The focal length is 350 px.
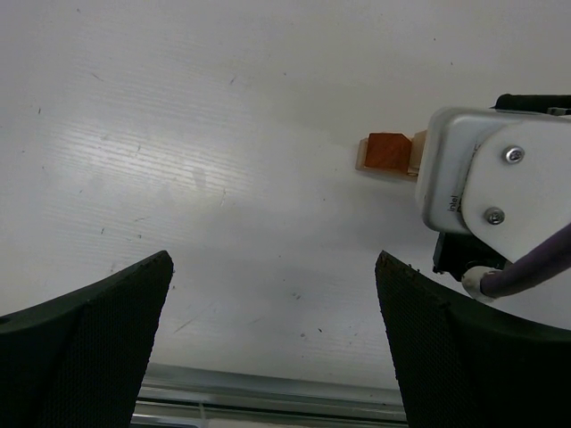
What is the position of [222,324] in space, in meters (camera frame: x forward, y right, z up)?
(0.331, -0.060, -0.101)

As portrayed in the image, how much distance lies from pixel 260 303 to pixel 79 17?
0.981 feet

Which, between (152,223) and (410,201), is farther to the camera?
(410,201)

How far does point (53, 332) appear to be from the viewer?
7.6cm

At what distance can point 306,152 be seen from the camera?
0.338 metres

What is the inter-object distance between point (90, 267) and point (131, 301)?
230 mm

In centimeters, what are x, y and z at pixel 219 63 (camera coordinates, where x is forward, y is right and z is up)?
(32.0, -6.0, 14.1)

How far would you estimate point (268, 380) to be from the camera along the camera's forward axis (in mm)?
342

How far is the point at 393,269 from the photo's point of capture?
12.6 centimetres

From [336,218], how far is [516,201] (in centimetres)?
23.9

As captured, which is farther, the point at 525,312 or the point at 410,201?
the point at 525,312

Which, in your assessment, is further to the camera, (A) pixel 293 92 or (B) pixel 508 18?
(B) pixel 508 18

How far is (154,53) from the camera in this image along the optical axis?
1.015 ft

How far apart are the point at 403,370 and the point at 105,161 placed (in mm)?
292

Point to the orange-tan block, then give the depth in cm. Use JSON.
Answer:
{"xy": [387, 152], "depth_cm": 29.1}

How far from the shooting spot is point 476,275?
0.110 m

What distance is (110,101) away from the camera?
30.5 centimetres

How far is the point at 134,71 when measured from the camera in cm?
30.7
